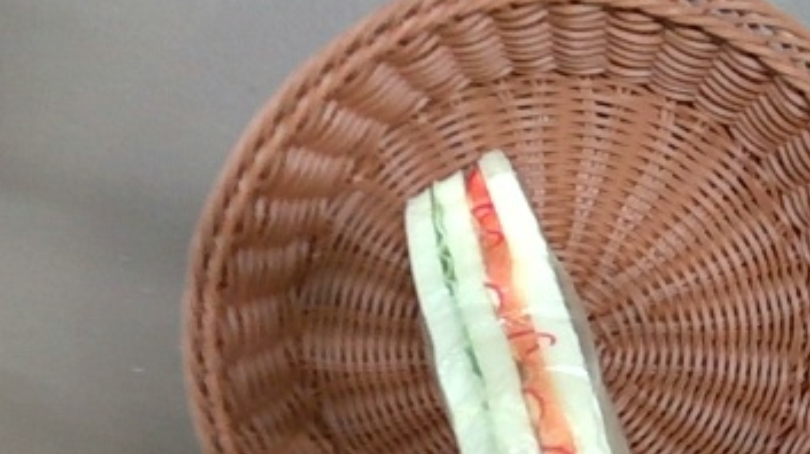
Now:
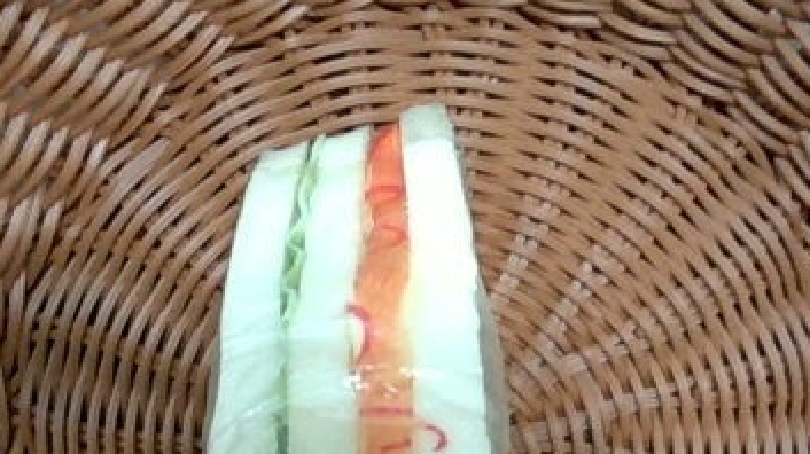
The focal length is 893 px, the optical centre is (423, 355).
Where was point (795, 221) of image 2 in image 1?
[747, 164]
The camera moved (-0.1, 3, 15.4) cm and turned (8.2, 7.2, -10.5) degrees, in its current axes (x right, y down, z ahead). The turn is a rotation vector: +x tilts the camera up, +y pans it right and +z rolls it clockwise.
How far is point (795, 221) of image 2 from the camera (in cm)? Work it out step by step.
Match in image 1: (747, 164)
Lens distortion: small
Corrected for the turn = (747, 164) rotated by (-8.2, -7.2, 10.5) degrees = (638, 347)
Shift in x = 638 - 795 = -157 px
Pixels from centre = 638 - 423 = 215 px
Depth = (focal length * move right - pixels from centre * move ahead) / shift = (893 * (-0.1) - 215 * 15.4) / (-157) = (-89.3 - 3311) / (-157) = -3400.3 / (-157) = 21.7 cm
